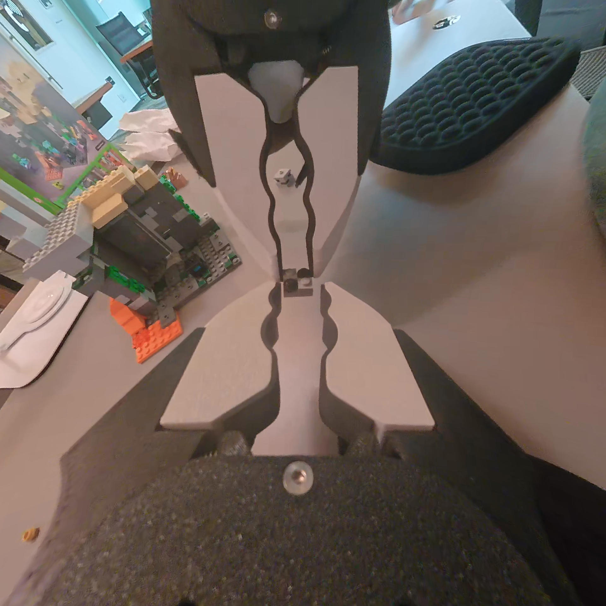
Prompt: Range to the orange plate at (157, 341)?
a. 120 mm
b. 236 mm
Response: b

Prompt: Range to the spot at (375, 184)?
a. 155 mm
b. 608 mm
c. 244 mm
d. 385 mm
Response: c

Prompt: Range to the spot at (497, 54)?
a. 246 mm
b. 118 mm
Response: a

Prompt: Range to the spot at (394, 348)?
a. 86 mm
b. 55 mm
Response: a

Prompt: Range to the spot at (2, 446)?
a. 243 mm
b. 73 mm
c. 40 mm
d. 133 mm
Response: a

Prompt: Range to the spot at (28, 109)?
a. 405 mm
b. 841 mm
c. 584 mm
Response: a

